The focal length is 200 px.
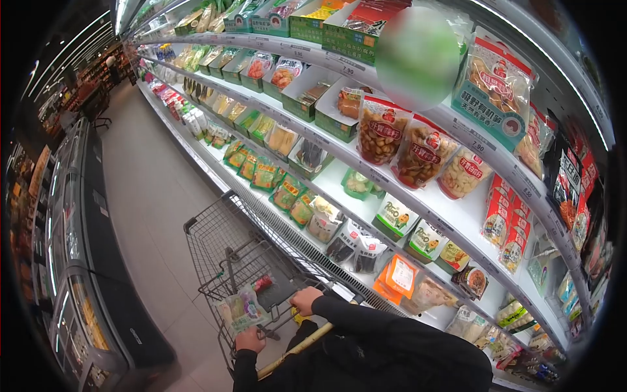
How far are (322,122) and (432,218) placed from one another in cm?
43.6

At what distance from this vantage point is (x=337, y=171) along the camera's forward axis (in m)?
0.901

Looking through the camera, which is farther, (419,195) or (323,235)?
(323,235)

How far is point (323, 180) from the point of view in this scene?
0.878 meters

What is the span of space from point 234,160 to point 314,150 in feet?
2.412

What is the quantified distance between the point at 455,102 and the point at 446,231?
35.8cm

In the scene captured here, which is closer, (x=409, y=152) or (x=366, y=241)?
(x=409, y=152)

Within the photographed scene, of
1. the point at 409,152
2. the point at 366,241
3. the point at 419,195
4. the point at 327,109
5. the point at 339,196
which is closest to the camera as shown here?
the point at 409,152

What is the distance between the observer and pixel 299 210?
113.1cm

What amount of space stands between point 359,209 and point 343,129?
0.385m

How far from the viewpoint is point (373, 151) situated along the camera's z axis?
1.691 feet

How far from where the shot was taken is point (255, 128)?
39.35 inches

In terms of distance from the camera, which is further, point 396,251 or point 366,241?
point 366,241

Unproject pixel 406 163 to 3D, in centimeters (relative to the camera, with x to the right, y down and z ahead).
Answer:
(23.8, -8.3, 48.1)

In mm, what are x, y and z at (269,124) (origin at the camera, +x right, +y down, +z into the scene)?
(-245, -382, 1009)

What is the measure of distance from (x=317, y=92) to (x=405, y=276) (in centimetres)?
90.5

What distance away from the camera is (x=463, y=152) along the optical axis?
419 millimetres

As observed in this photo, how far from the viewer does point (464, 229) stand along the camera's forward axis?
456 millimetres

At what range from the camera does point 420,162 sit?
445 mm

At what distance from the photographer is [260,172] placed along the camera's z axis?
124.0 centimetres

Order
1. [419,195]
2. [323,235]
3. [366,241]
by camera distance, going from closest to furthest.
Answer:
[419,195] < [366,241] < [323,235]

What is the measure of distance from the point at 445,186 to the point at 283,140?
684 mm

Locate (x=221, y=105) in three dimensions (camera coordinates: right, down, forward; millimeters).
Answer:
(-600, -583, 1099)
